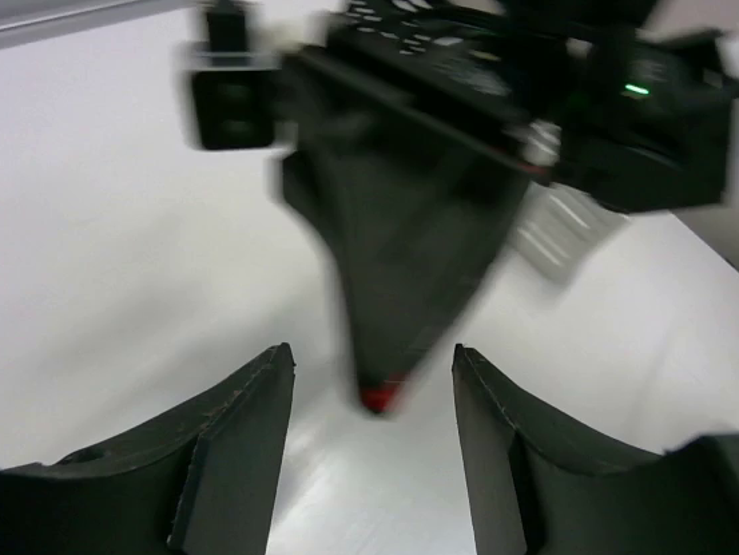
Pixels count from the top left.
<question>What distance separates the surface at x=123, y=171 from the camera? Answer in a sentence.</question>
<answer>The depth is 16.3 inches.</answer>
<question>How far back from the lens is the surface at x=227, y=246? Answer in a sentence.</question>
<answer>Its depth is about 16.1 inches.</answer>
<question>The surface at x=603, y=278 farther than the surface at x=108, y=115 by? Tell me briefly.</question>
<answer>4.1 inches.</answer>
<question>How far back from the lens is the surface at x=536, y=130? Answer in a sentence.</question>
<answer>It's roughly 6.7 inches from the lens.</answer>
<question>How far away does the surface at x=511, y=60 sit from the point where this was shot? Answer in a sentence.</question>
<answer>The camera is 8.5 inches from the surface at x=511, y=60.</answer>
